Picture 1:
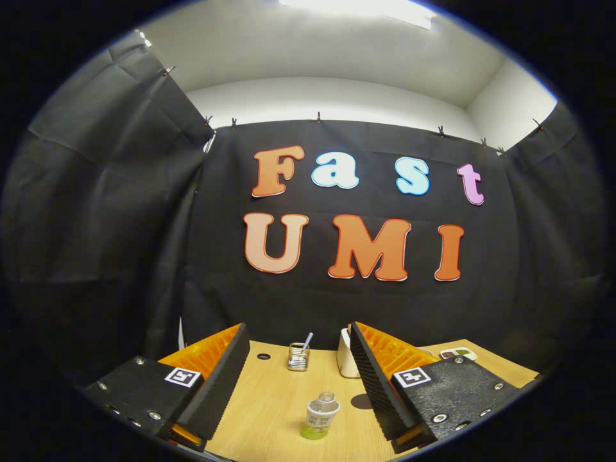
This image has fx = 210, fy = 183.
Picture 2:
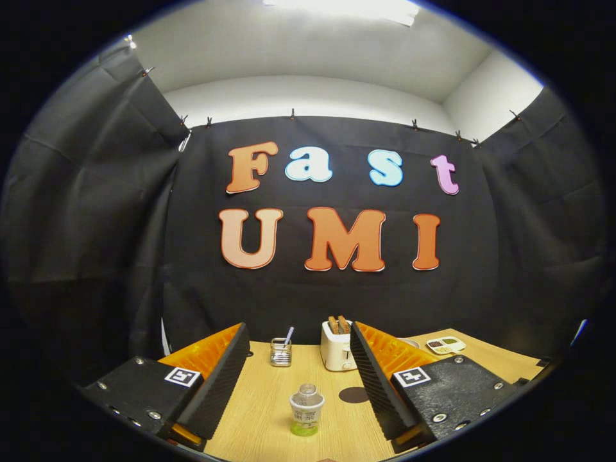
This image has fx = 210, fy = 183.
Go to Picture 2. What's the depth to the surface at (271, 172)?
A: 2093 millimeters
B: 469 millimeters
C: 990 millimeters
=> C
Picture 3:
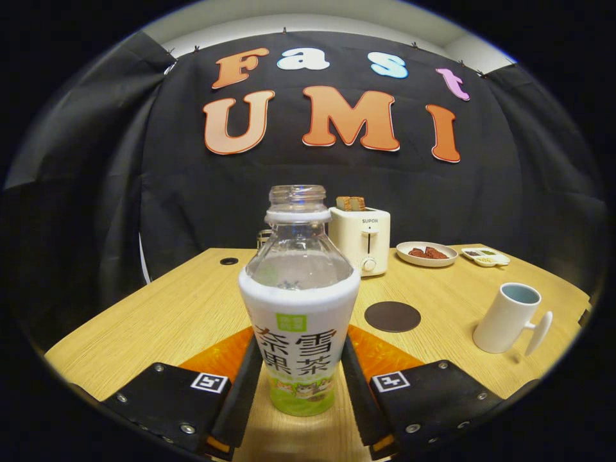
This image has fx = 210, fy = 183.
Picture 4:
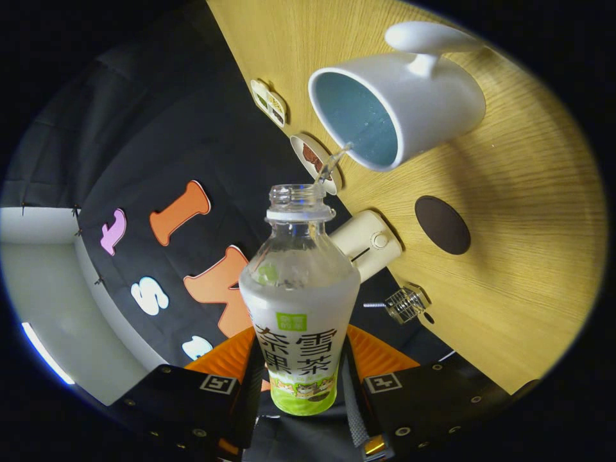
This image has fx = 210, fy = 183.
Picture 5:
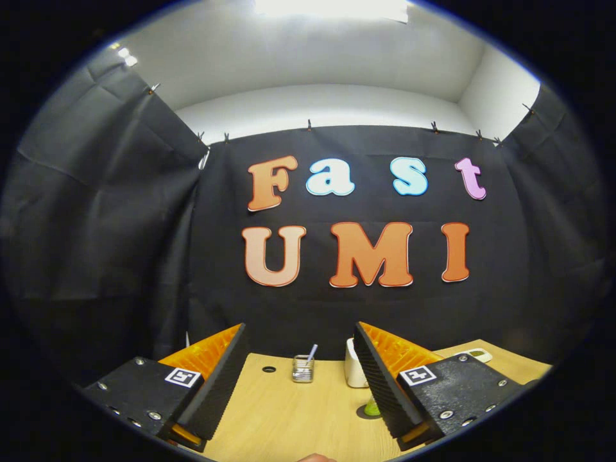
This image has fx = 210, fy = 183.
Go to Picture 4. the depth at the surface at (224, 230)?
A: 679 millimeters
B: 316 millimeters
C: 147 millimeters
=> A
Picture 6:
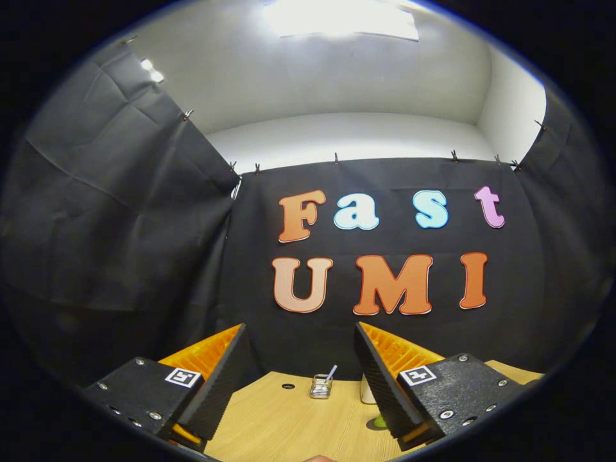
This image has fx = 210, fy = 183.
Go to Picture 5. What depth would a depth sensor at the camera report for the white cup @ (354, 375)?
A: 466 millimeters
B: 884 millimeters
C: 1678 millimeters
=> A
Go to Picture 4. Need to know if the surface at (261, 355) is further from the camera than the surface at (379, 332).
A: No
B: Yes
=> A
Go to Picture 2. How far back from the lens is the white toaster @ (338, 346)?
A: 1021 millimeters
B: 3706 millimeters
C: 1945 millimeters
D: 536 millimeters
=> D
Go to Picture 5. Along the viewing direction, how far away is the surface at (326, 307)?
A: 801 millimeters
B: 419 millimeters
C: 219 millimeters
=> A
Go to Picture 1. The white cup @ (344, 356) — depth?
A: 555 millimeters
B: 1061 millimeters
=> A
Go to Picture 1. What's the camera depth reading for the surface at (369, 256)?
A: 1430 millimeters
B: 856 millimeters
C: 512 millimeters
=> B
